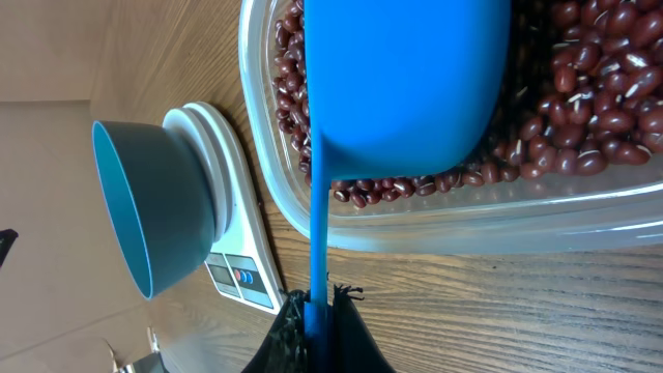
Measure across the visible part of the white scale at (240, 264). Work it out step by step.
Real span: about 21.4 cm
Edges: (192, 102), (255, 306)
Span in the image = sqrt((255 - 192)^2 + (306 - 102)^2) = 214 px
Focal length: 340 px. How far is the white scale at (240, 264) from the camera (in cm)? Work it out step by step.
Depth = focal length * real span / span in the image = 340 * 21.4 / 214 = 34.0 cm
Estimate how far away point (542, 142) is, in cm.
9.7
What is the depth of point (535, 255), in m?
0.147
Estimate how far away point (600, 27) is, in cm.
8.6
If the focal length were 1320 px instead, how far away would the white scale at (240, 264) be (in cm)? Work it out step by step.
Depth = focal length * real span / span in the image = 1320 * 21.4 / 214 = 132.0 cm
